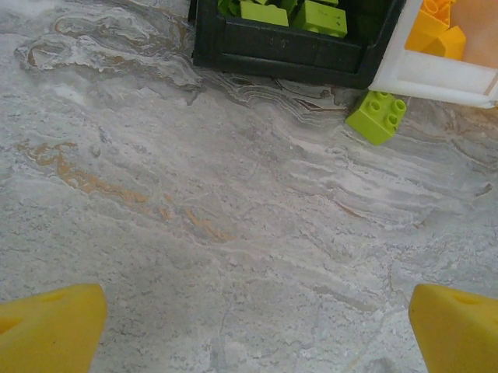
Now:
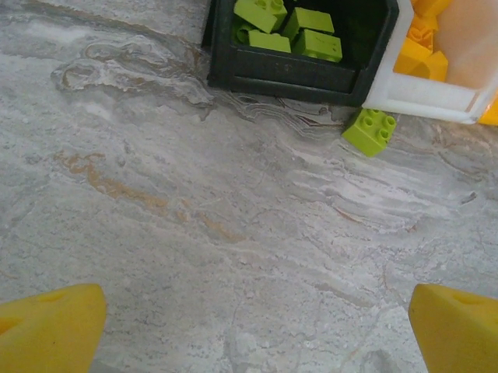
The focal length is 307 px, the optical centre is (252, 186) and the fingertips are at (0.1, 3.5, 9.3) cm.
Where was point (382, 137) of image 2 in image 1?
[390, 123]
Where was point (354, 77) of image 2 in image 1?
[360, 54]
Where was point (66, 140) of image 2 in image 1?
[32, 127]
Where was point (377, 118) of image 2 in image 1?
[384, 102]
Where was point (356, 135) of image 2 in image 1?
[362, 121]
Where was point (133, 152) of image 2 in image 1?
[110, 141]
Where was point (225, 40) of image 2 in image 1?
[211, 9]
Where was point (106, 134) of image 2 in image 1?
[78, 120]
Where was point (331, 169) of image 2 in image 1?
[332, 158]
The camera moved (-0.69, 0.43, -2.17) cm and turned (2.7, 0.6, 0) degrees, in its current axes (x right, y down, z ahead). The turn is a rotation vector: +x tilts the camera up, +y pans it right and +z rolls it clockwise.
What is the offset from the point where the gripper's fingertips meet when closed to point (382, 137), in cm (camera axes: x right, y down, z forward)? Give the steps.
In image 1: (390, 123)
Lens distortion: small
Corrected for the turn = (390, 123) rotated by (-2.7, -0.6, 0) degrees = (385, 138)
Shift in x = 385 - 382 = 3 px, too small to triangulate
Estimated depth: about 23.7 cm
Right of the camera = (x - centre x) * depth / focal length = (382 - 252) * 23.7 / 307 = 10.0 cm
Down from the camera = (y - centre y) * depth / focal length = (137 - 186) * 23.7 / 307 = -3.8 cm
Offset = (right, down, depth) - fingertips = (10.0, -3.8, 23.7) - (0.1, 3.5, 9.3) = (9.9, -7.3, 14.4) cm
Between the fingers? no
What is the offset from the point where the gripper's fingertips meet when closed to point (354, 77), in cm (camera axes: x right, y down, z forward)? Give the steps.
In image 1: (360, 54)
Lens distortion: small
Corrected for the turn = (360, 54) rotated by (-2.7, -0.6, 0) degrees = (354, 71)
Shift in y = 71 - 77 = -6 px, too small to triangulate
Estimated depth: about 22.0 cm
Right of the camera: about 7.4 cm
Down from the camera: about -8.0 cm
Offset = (right, down, depth) - fingertips = (7.4, -8.0, 22.0) - (0.1, 3.5, 9.3) = (7.3, -11.5, 12.7) cm
Between the fingers? no
